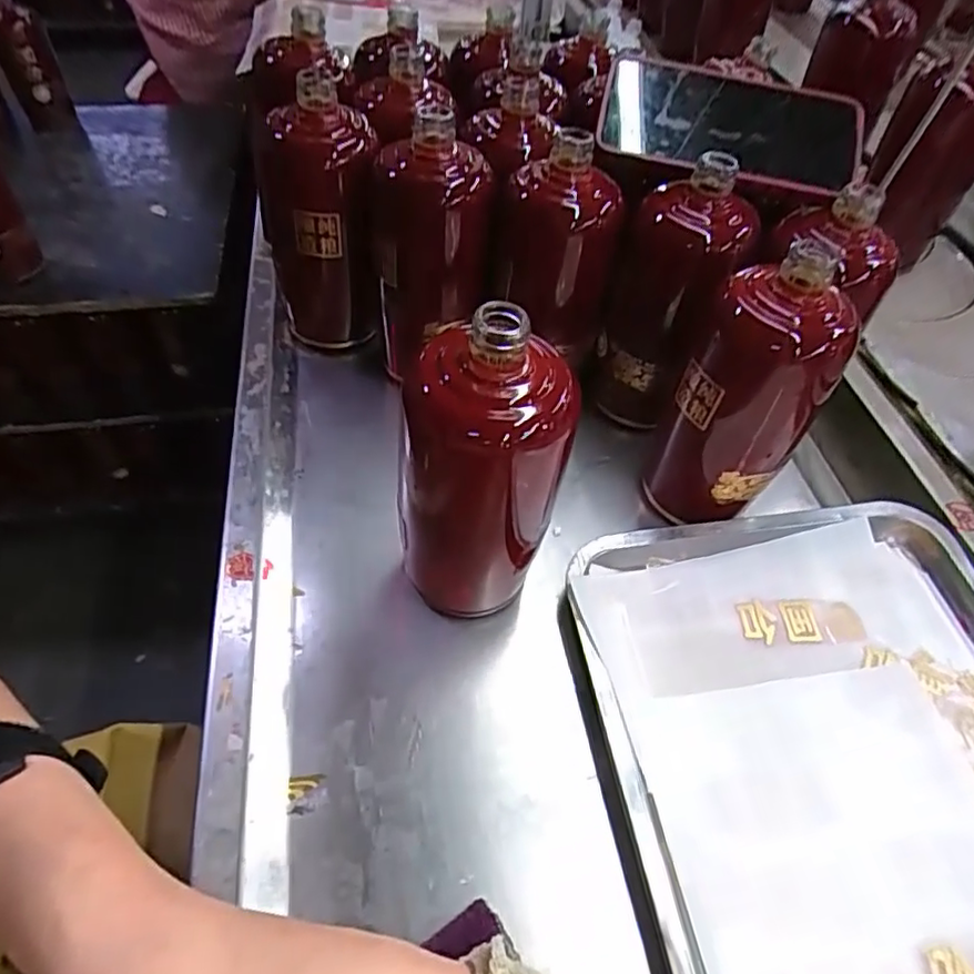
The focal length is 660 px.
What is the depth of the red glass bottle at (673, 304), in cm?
46.9
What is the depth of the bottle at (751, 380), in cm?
40.8
